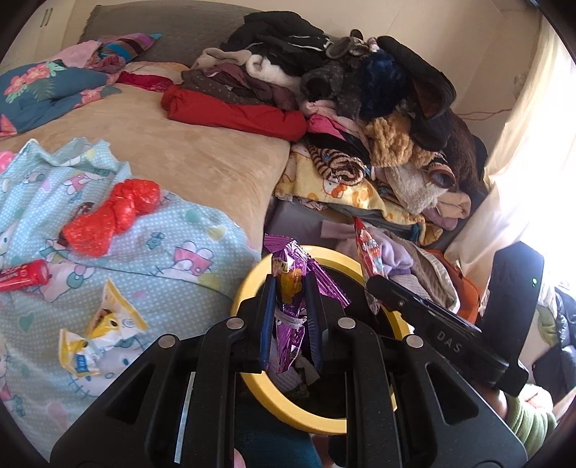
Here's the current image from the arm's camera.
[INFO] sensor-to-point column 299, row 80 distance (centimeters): 75
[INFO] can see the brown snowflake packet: N.
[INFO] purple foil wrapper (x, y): column 293, row 273
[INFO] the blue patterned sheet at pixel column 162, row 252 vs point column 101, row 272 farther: blue patterned sheet at pixel column 162, row 252
